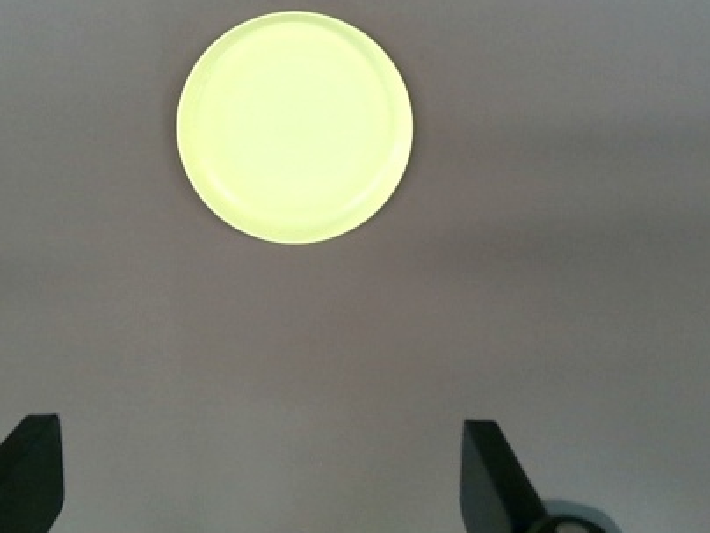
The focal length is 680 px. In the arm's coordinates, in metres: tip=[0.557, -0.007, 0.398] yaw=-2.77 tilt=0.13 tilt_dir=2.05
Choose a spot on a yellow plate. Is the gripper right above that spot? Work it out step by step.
Yellow plate: pixel (296, 129)
Where the gripper would land: (287, 142)
Error right in the picture: about 0.007 m
Error up in the picture: about 0.010 m
Picture right, in the arm's axes = (cos(yaw), sin(yaw)) = (cos(-2.77), sin(-2.77)) = (-0.932, -0.363)
Picture up, in the arm's axes = (-sin(yaw), cos(yaw)) = (0.363, -0.932)
Move = error right * picture right + error up * picture up = 0.007 * (-0.932, -0.363) + 0.010 * (0.363, -0.932) = (-0.003, -0.012) m
Target = tip + move = (0.557, -0.007) + (-0.003, -0.012) = (0.554, -0.019) m
Length of the move = sqrt((-0.003)^2 + (-0.012)^2) = 0.012 m
Lined up (within 0.02 m)? 0.012 < 0.02, so yes
